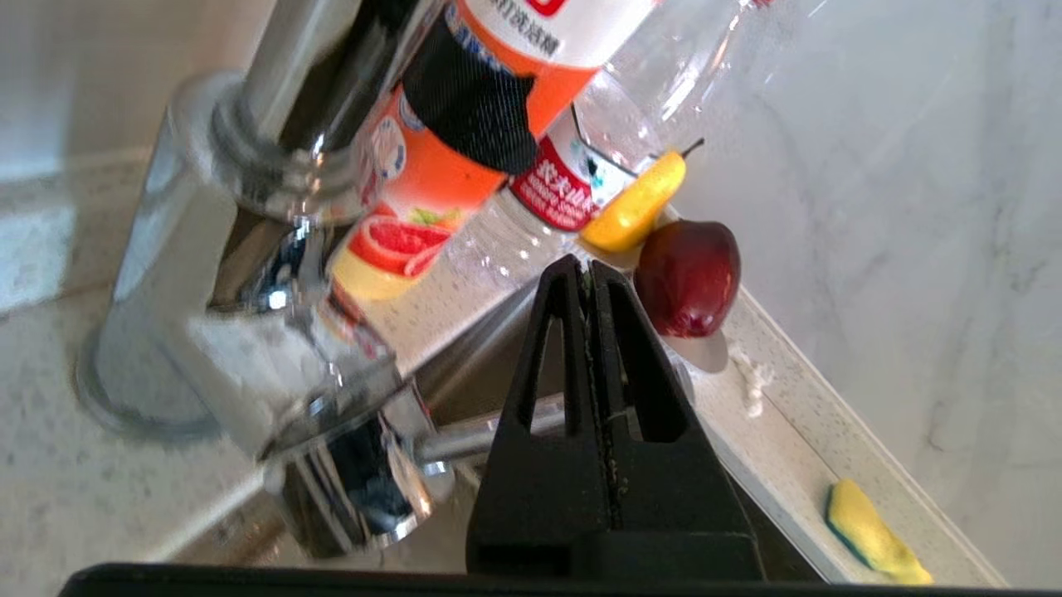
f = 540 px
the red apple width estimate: 2.9 inches
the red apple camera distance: 14.4 inches
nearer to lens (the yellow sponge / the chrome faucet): The chrome faucet
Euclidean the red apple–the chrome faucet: 11.8 inches
